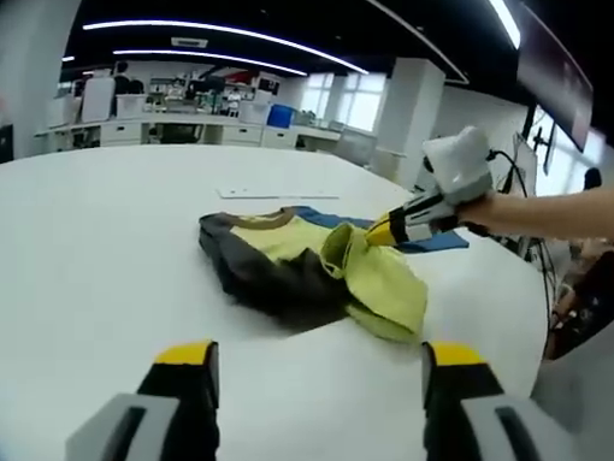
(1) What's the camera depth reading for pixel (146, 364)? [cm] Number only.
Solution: 15.6
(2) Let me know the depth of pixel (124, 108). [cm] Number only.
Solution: 158.4
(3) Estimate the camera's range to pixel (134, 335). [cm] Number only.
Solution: 17.6
